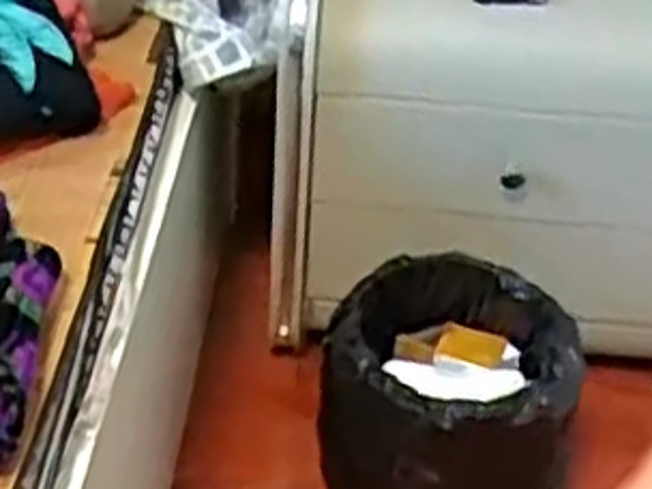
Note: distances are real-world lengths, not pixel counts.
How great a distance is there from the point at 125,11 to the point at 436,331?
465mm

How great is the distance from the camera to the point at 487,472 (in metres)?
1.165

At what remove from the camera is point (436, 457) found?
1.176 meters

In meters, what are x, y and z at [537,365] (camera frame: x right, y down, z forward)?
(0.193, 0.111, 1.234)

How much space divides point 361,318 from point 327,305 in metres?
0.324

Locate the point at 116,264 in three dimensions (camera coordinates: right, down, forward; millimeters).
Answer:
(-167, 16, 1076)

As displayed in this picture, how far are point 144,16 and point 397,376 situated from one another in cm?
48.2

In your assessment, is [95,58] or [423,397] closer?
[423,397]

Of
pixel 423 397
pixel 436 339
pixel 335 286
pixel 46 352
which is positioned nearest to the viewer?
pixel 46 352

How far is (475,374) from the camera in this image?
1239mm

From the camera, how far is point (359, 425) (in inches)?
48.52

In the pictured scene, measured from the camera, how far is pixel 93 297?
40.98 inches

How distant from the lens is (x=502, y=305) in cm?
129.9

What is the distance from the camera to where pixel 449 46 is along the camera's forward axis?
1500 millimetres

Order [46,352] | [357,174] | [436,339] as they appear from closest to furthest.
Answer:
[46,352]
[436,339]
[357,174]

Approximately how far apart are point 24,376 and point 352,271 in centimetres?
76.0

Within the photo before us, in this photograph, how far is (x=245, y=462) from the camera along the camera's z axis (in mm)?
1568

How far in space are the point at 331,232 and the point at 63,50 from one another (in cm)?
50.6

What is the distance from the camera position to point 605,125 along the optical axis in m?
1.398

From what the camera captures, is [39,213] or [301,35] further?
[301,35]

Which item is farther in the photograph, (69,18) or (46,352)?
(69,18)

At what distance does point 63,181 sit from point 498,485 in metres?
0.462

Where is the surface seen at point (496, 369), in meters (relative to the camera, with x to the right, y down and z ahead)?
(0.158, 0.116, 1.251)
